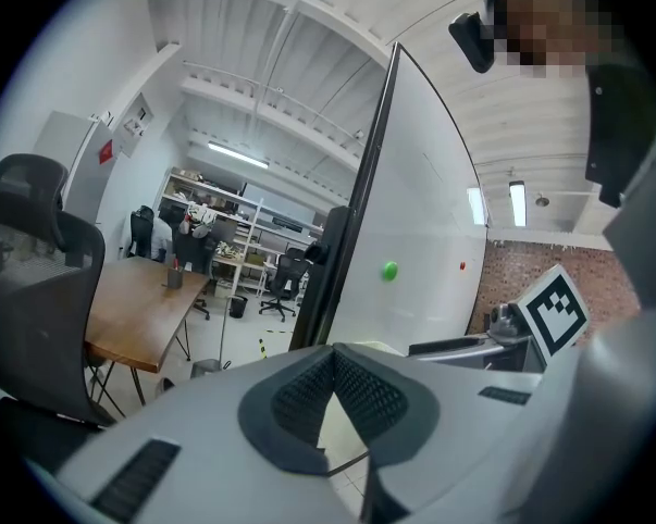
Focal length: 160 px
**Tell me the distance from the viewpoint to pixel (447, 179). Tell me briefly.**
Pixel (447, 179) appears at a camera distance of 40.6 cm.

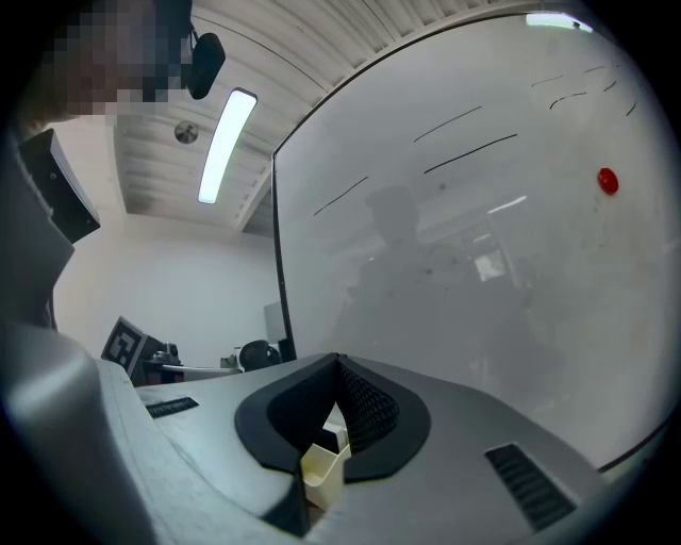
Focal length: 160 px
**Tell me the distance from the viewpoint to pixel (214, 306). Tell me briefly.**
Pixel (214, 306) appears at a camera distance of 200.8 cm.

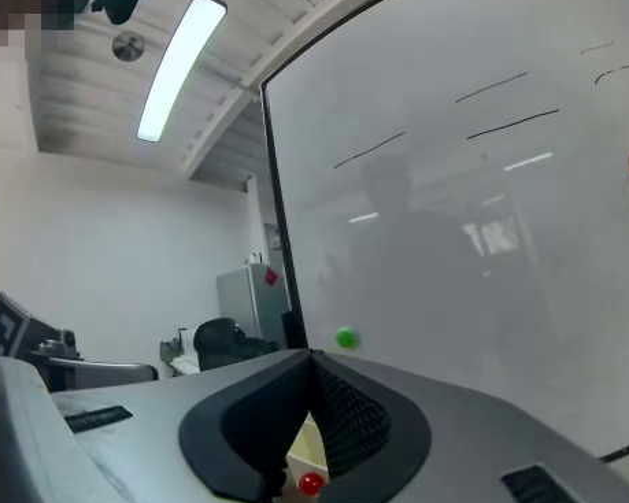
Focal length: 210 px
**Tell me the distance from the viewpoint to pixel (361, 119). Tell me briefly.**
Pixel (361, 119) appears at a camera distance of 33.1 cm.

